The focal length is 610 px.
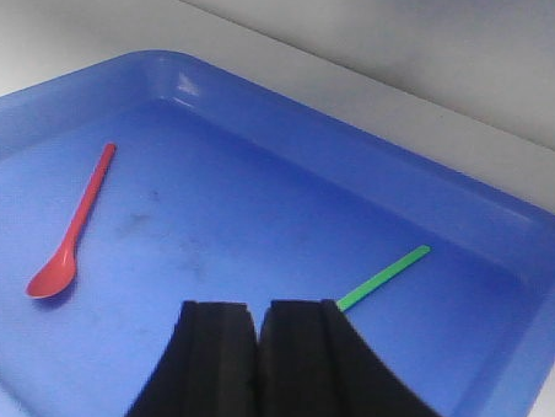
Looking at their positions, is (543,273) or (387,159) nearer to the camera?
(543,273)

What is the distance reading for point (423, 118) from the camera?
46.2 centimetres

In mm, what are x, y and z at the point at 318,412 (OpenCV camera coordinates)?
(6, 29, 87)

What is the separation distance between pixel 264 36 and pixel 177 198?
10.72 inches

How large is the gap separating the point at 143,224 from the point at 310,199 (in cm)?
9.8

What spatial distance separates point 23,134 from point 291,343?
306 millimetres

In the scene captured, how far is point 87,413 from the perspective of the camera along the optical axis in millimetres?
232

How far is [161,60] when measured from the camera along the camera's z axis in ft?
1.40

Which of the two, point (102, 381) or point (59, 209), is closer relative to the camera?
point (102, 381)

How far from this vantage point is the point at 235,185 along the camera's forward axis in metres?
0.36

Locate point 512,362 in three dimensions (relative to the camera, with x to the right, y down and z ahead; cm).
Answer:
(9.0, 5.8, 23.9)

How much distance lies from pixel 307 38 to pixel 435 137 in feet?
0.56

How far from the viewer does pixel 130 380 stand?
9.67 inches

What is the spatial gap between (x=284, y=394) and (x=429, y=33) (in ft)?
1.41

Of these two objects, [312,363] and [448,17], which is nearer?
[312,363]

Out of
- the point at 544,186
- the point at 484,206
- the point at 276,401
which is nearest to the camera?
the point at 276,401

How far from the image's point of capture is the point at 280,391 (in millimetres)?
91

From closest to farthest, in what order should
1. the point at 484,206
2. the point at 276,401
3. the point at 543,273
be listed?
the point at 276,401 → the point at 543,273 → the point at 484,206

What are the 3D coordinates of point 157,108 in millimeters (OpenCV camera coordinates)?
(-84, -70, 422)

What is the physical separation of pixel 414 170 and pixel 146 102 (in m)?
0.20

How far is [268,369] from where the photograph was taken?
0.10 meters

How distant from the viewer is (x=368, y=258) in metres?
0.32

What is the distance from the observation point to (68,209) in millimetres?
324
